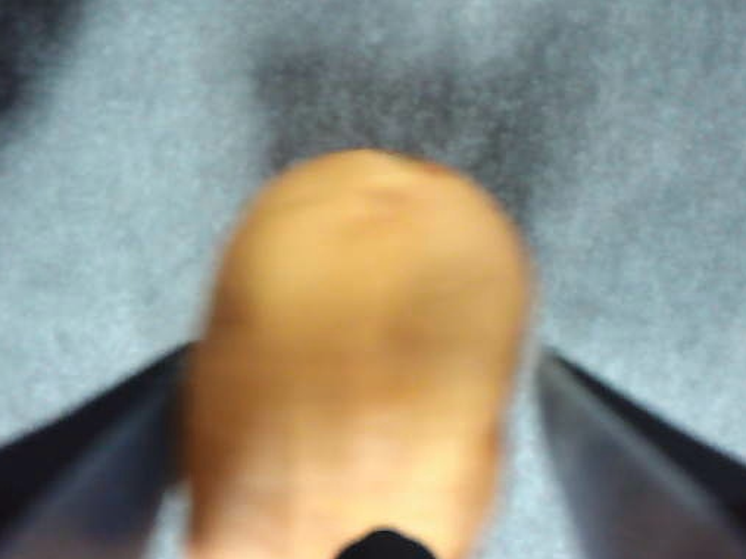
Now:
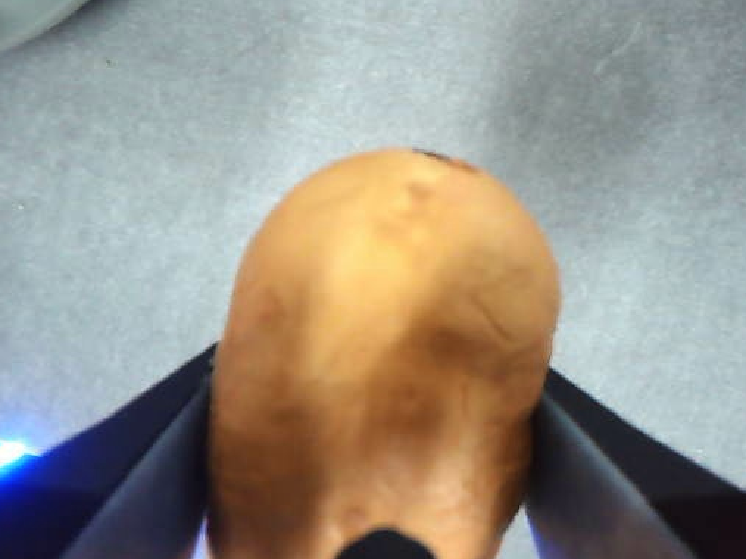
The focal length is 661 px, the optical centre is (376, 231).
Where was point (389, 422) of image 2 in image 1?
moved
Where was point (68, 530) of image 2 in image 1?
on the gripper
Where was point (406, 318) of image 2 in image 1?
moved
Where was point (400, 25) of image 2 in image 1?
hidden
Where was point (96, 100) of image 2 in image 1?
out of view
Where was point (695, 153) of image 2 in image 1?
out of view
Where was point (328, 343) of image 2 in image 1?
moved
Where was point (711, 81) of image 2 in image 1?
out of view
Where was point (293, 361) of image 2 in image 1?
moved
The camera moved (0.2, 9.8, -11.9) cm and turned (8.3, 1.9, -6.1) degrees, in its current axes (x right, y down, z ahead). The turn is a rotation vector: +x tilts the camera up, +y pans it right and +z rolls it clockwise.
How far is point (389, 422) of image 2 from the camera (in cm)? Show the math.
Match in image 1: it moved, so can't triangulate
Estimated depth ≈ 9.0 cm
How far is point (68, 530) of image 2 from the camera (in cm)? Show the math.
Match in image 1: it moves with the camera, so can't triangulate
Estimated depth ≈ 7.3 cm
